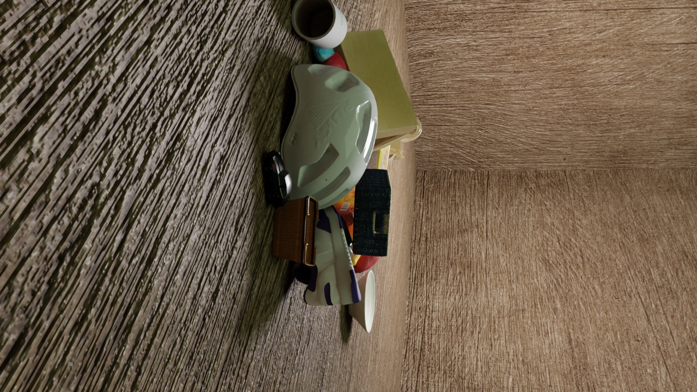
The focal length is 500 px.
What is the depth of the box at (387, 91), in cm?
116.0
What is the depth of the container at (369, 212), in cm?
105.3
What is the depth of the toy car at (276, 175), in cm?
79.3
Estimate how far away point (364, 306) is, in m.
1.411
